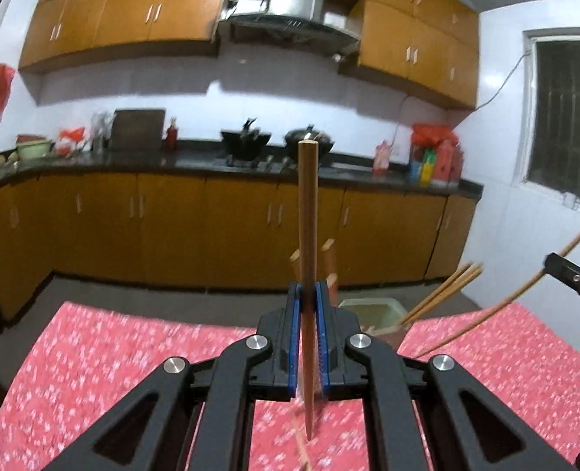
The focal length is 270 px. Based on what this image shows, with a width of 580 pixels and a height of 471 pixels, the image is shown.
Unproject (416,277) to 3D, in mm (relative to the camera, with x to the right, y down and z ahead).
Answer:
(941, 328, 1839)

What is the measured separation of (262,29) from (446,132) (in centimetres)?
163.5

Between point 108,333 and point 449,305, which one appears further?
point 449,305

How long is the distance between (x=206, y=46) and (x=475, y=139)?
6.894ft

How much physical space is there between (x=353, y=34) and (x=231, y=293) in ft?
5.731

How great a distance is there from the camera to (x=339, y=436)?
0.280 meters

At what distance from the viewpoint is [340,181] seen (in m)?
1.433

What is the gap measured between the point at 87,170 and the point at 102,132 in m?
0.546

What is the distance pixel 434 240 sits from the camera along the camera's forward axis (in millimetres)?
1736

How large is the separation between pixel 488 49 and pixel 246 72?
198.7 cm

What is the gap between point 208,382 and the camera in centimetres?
6.8

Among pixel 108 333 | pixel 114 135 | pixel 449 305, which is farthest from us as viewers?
pixel 449 305

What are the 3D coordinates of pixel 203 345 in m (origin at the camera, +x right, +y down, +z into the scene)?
(-0.149, 0.188, 0.413)

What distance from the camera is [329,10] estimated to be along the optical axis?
1487 mm

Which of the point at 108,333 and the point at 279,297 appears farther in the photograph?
the point at 279,297

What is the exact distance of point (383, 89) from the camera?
1.809 metres

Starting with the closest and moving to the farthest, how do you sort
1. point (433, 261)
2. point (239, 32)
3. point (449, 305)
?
point (239, 32) < point (449, 305) < point (433, 261)

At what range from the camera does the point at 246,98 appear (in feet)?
5.490

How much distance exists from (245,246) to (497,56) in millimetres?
2378

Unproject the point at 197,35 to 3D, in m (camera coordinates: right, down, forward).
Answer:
(-0.553, -1.115, 1.139)

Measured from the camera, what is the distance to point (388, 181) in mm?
1589

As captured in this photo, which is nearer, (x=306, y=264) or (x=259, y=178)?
(x=306, y=264)

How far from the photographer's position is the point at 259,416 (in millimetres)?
305
